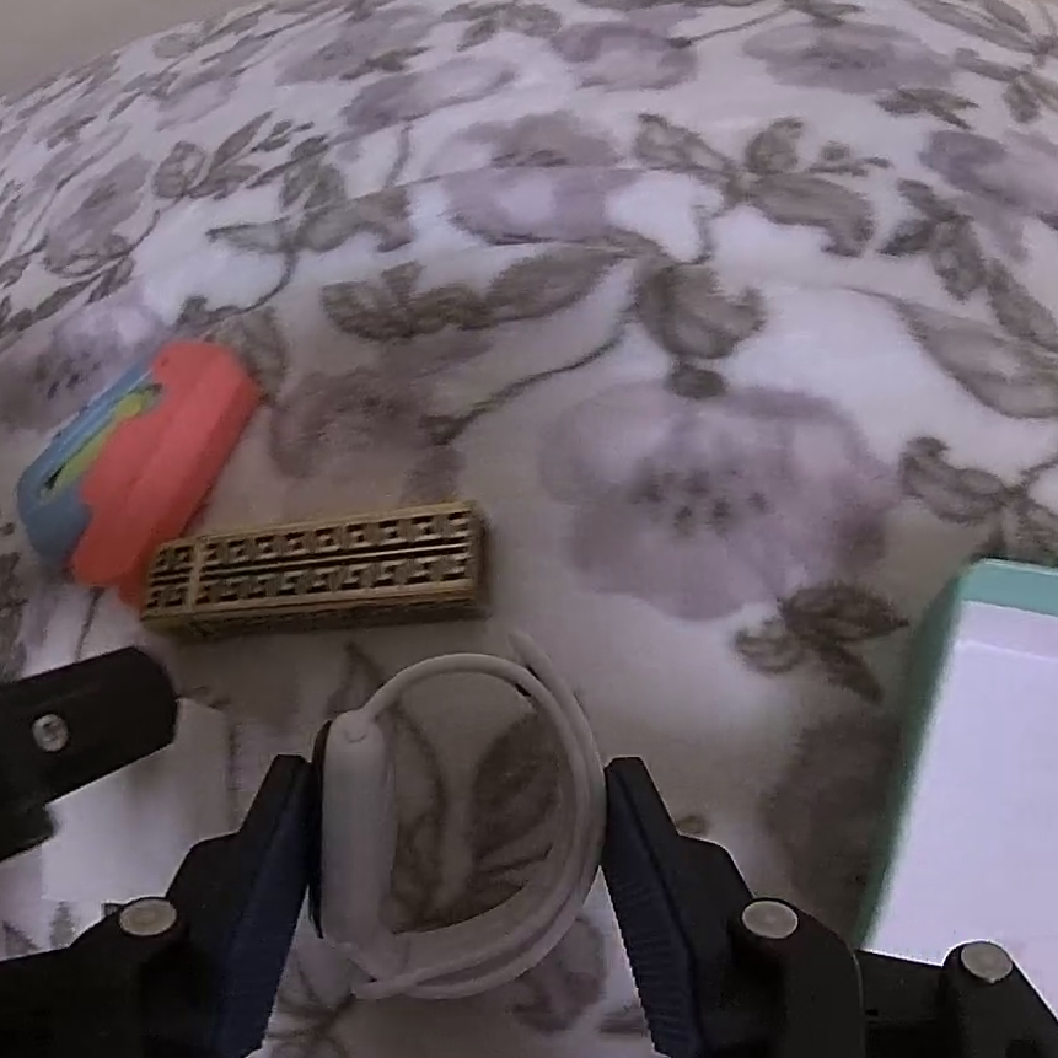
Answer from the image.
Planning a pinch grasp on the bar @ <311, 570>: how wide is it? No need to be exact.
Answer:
About 0.02 meters.
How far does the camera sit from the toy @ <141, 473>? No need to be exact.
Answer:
About 0.17 meters.
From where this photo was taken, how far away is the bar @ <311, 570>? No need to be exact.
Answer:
About 0.15 meters.
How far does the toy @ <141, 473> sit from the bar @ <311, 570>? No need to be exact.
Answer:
About 0.06 meters.
